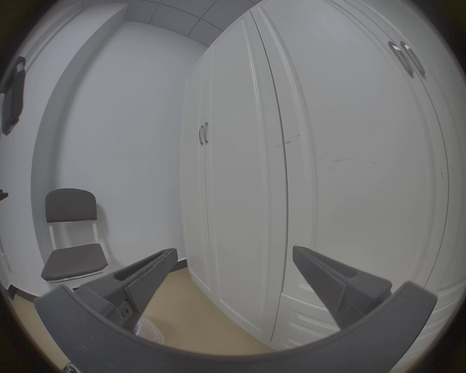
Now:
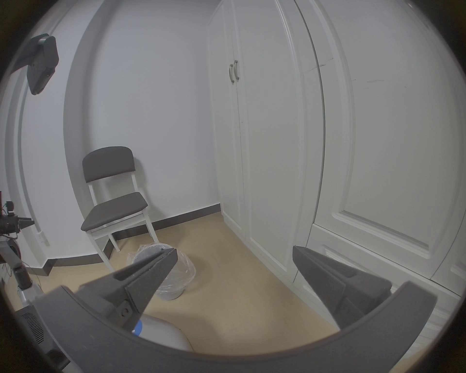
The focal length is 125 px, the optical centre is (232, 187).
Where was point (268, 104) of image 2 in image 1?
[233, 175]
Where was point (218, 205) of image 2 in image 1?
[185, 262]
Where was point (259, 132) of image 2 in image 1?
[224, 201]
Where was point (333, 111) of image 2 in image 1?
[295, 192]
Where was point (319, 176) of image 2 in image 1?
[283, 252]
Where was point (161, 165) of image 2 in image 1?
[125, 216]
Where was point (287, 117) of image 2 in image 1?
[250, 192]
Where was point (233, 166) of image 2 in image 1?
[199, 227]
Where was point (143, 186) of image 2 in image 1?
[104, 237]
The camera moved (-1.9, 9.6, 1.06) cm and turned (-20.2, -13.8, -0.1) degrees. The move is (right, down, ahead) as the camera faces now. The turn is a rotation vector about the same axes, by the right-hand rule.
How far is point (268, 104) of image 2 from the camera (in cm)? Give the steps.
Match in image 1: (233, 175)
Lens distortion: too large to triangulate
Estimated depth: about 38.2 cm
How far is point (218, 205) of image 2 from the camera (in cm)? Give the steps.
Match in image 1: (185, 262)
Lens distortion: too large to triangulate
Estimated depth: about 135.9 cm
